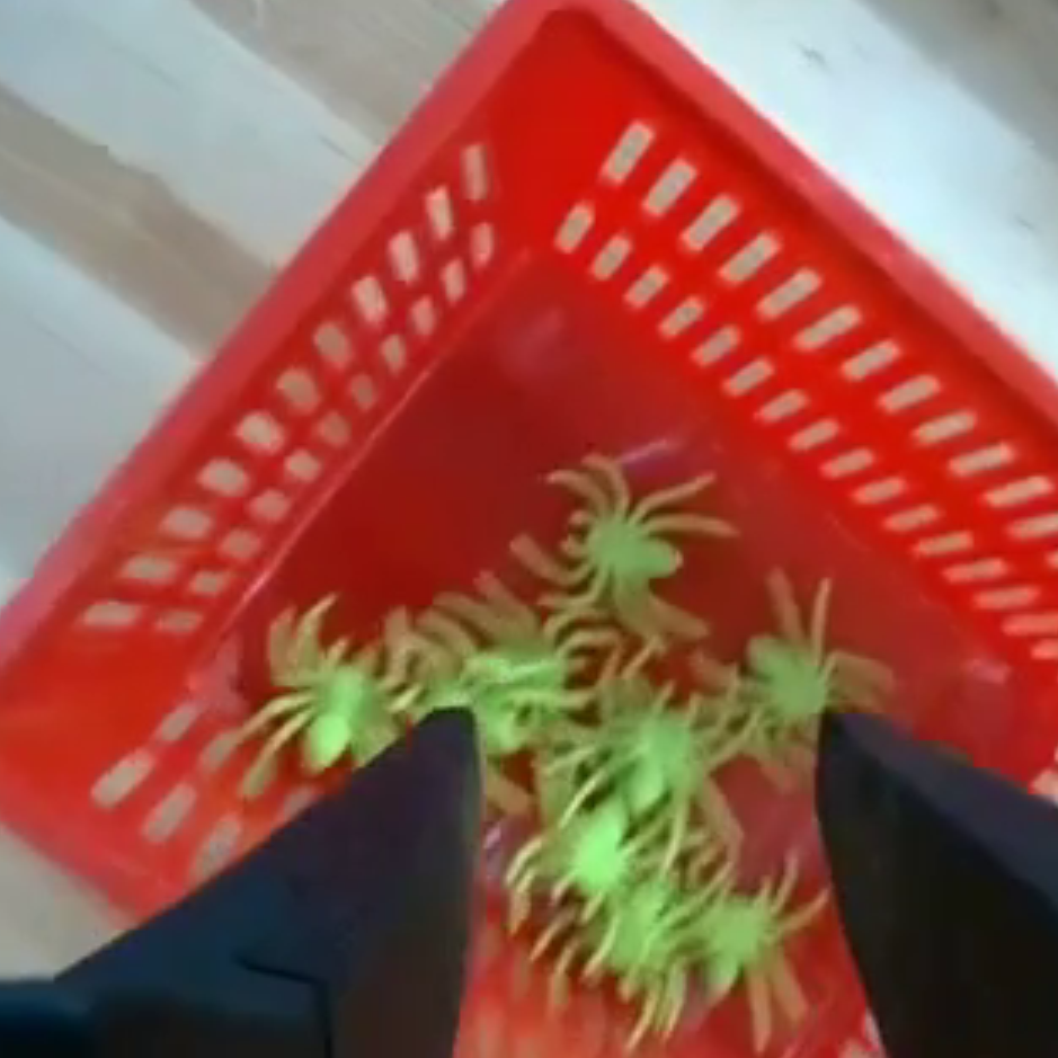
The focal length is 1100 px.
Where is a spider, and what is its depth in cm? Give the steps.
Pixel: (343, 698)
Endpoints: (285, 614), (332, 766)
Span in pixels = sqrt((332 - 285)^2 + (766 - 614)^2) = 159 px
Real span: about 2.5 cm
Distance = focal length * real span / span in pixels = 1100 * 2.5 / 159 = 17.3 cm
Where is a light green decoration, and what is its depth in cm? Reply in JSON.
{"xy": [792, 681], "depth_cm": 18.4}
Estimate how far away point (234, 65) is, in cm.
17.1
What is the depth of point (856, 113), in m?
0.190
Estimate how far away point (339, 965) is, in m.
0.060
